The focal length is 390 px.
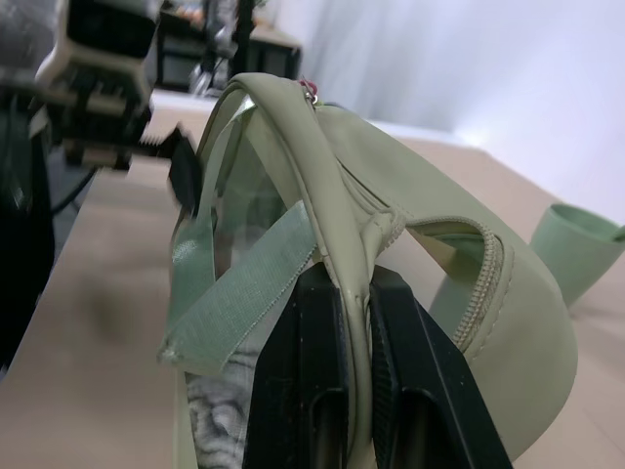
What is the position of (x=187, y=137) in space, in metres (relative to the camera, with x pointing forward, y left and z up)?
(0.231, 0.072, 0.059)

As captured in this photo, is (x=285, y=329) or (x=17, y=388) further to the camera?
(x=17, y=388)

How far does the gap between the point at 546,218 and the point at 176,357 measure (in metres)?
0.37

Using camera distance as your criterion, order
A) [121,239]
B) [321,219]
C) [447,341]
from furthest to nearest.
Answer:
[121,239] → [321,219] → [447,341]

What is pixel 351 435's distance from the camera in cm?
6.9

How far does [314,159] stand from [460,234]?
45 millimetres

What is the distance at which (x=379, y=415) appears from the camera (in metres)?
0.07

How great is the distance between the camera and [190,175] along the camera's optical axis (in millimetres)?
206

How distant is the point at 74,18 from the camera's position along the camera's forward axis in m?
0.19

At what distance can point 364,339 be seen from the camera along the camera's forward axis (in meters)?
0.07

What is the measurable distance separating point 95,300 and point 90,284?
19 millimetres

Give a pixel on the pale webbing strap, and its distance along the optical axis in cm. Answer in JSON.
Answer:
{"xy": [239, 283], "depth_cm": 10.9}

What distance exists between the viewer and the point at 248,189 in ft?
0.64

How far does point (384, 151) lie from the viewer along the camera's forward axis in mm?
134

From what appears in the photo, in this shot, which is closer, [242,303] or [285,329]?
[285,329]

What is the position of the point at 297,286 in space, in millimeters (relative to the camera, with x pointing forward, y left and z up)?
(77, 2, -10)

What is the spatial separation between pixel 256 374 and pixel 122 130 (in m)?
0.21

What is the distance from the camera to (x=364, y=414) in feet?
0.23
